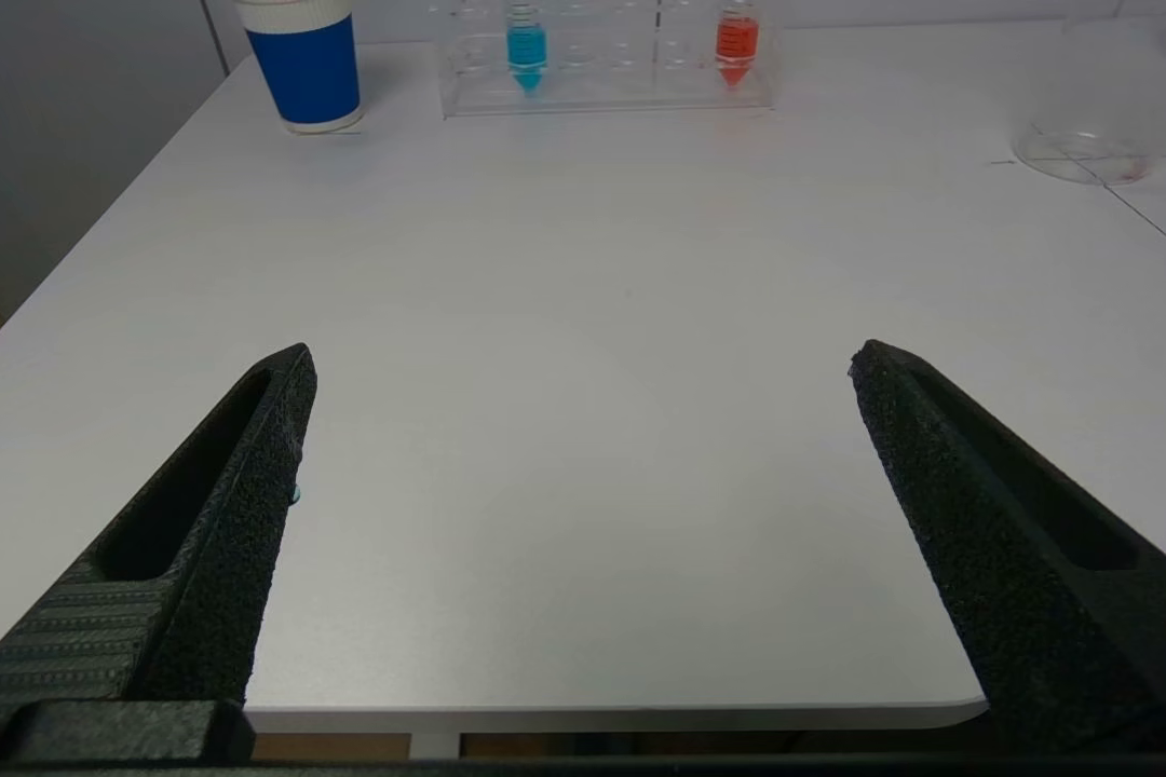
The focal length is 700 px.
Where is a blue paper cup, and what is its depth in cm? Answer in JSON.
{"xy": [304, 58], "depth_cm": 45.9}
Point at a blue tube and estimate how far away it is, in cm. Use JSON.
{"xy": [527, 44], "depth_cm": 49.3}
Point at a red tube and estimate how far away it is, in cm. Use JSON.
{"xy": [736, 40], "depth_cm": 47.2}
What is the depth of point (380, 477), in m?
0.27
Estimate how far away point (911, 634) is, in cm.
21.5
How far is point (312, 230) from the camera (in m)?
0.40
